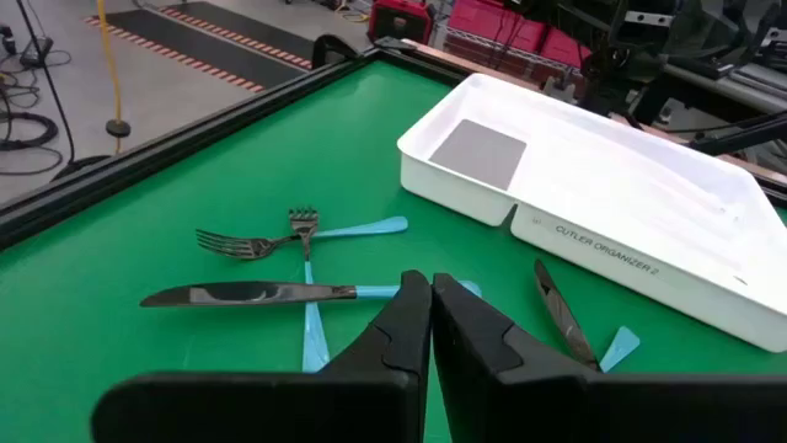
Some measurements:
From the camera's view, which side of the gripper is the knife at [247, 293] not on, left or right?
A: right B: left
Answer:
A
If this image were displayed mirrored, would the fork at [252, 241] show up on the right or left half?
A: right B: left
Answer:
A
